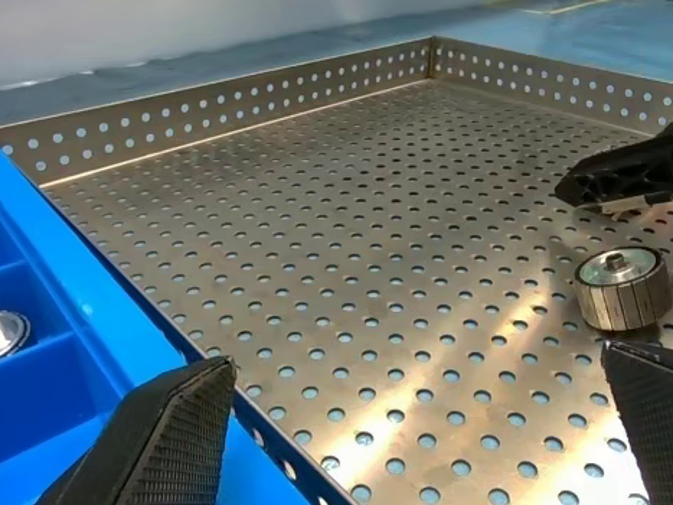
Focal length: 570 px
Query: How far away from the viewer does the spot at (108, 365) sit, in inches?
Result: approx. 6.2 in
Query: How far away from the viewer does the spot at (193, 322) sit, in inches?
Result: approx. 11.4 in
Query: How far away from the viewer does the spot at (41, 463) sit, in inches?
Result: approx. 7.4 in
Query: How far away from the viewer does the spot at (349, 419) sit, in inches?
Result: approx. 9.0 in
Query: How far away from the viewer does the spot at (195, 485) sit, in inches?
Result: approx. 3.2 in
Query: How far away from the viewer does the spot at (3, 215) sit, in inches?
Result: approx. 8.8 in
